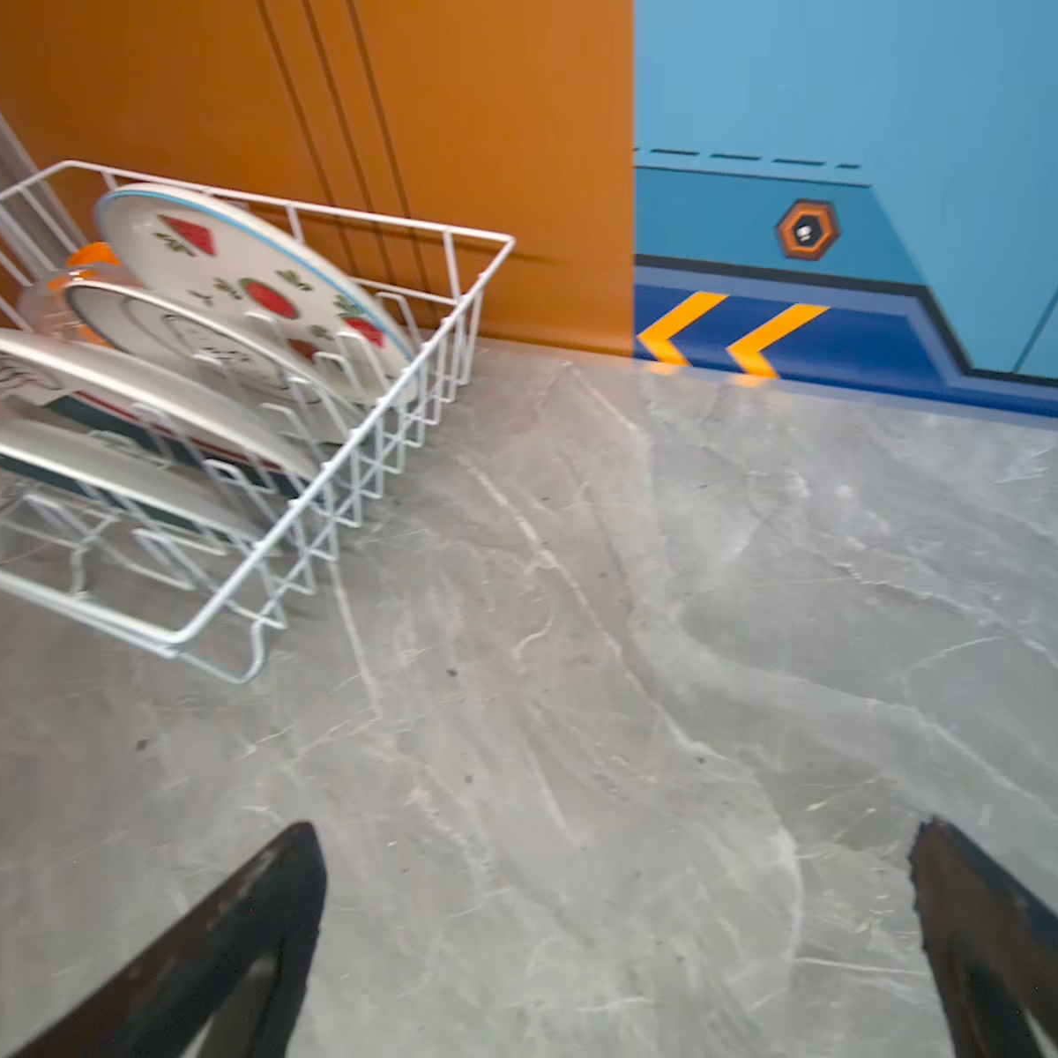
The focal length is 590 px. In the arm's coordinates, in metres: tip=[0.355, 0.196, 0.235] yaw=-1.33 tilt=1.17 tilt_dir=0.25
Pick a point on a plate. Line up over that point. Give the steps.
Plate: at (204, 251)
Spot straight below the gripper: (628, 979)
Error right in the image ≈ -0.261 m
Error up in the image ≈ 0.345 m
Image right, in the arm's axes = (cos(yaw), sin(yaw)) = (cos(-1.33), sin(-1.33)) = (0.238, -0.971)
Image up, in the arm's axes = (-sin(yaw), cos(yaw)) = (0.971, 0.238)
Move = error right × image right + error up × image up = -0.261 × (0.238, -0.971) + 0.345 × (0.971, 0.238) = (0.273, 0.336) m
Target = tip + move = (0.355, 0.196) + (0.273, 0.336) = (0.628, 0.532) m
Distance to move = √(0.273² + 0.336²) = 0.433 m
Lined up to begin with (within 0.02 m)? 0.433 ≥ 0.02, so no
